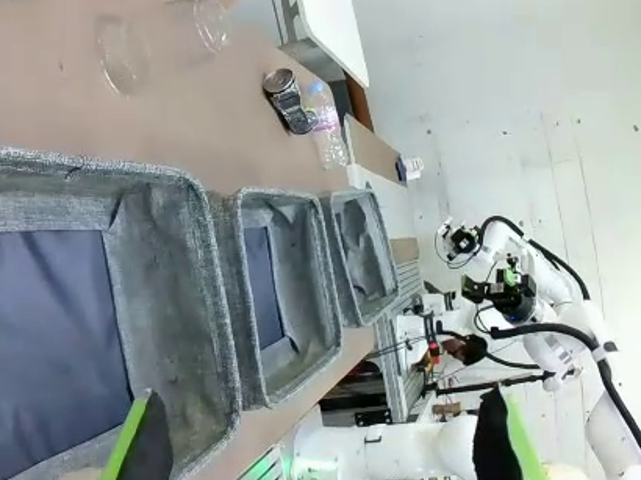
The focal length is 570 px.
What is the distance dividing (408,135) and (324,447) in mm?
3171

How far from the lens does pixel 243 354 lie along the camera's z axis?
20.35 inches

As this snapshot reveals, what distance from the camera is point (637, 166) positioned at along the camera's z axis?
3364 millimetres

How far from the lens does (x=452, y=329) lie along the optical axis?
92.26 inches

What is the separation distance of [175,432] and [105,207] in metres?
0.201

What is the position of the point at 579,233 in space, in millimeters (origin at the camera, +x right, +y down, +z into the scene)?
(1725, -51, 3512)

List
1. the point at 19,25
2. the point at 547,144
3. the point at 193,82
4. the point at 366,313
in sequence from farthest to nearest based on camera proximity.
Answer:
the point at 547,144, the point at 366,313, the point at 193,82, the point at 19,25

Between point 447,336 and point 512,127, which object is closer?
point 447,336

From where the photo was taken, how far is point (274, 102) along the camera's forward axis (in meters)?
0.883

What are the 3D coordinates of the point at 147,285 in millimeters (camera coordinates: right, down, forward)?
(-149, 39, 471)

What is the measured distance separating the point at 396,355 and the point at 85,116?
6.059ft

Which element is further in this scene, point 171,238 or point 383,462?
point 383,462

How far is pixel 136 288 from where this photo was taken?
0.467 meters

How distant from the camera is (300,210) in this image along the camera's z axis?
781mm

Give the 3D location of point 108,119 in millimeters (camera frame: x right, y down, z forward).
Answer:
(-193, -112, 487)

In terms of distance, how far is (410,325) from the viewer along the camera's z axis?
7.304 feet

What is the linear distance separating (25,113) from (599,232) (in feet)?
12.171

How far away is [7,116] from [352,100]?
3531 millimetres

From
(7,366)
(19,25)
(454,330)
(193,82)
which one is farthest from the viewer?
(454,330)

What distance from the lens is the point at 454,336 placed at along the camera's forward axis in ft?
7.667

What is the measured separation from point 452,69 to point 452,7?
0.453 metres

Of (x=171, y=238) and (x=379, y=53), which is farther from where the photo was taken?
(x=379, y=53)

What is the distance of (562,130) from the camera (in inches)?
139.63
